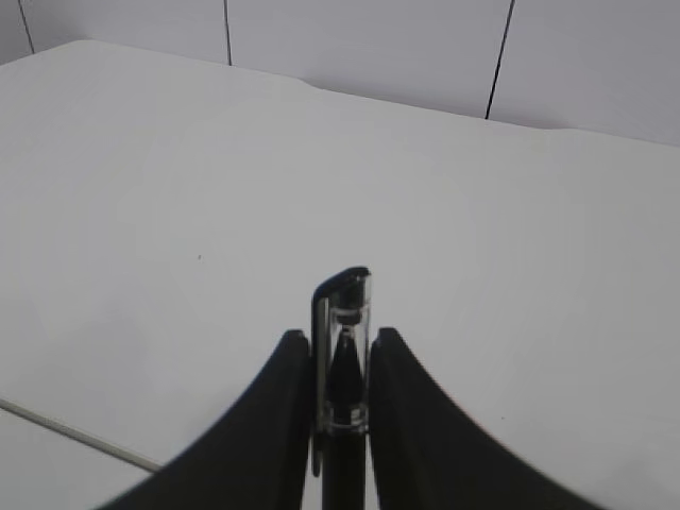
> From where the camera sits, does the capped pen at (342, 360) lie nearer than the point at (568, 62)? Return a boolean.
True
